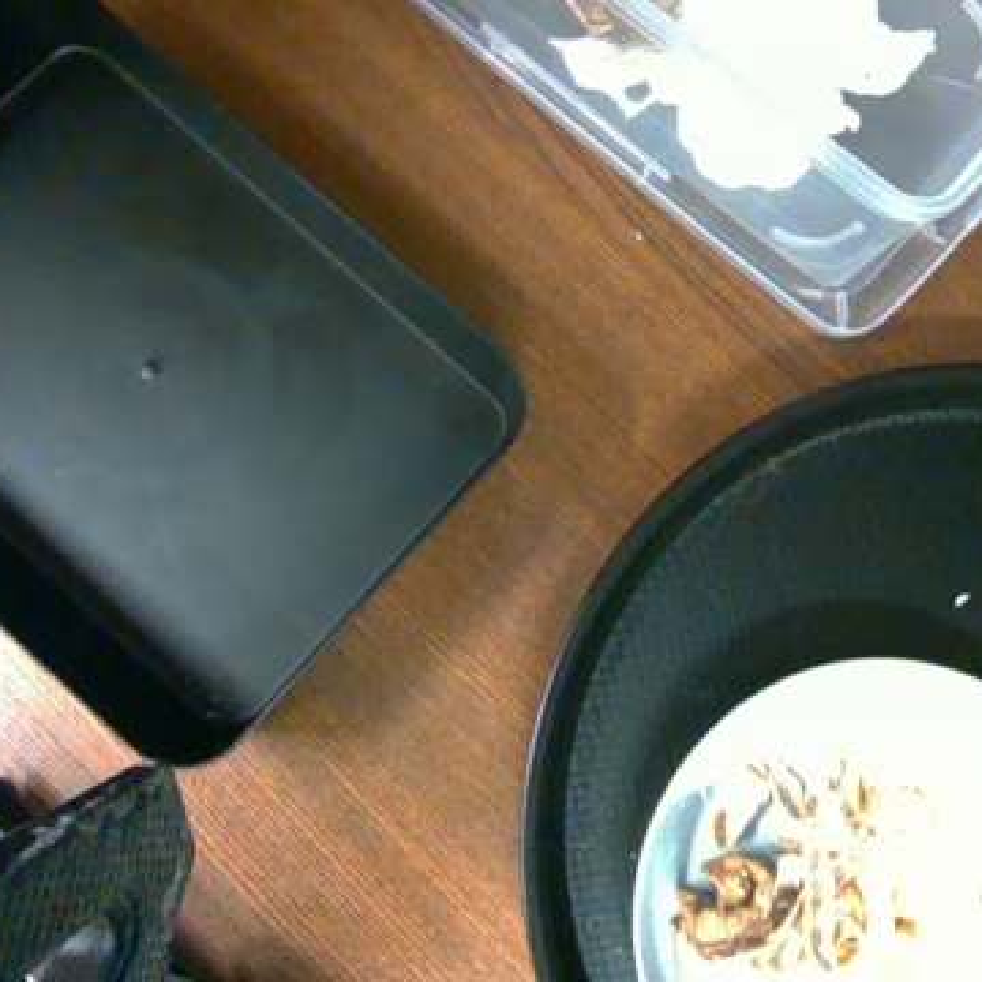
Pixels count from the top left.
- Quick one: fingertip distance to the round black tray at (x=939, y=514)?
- Approx. 301 mm.
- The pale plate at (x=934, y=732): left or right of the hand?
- Right.
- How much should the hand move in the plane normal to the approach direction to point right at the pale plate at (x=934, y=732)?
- 122 mm to the right; 164 mm down.
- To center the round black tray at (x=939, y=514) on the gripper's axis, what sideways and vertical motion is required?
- 130 mm to the right; 96 mm down.
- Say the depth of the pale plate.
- Approx. 346 mm.
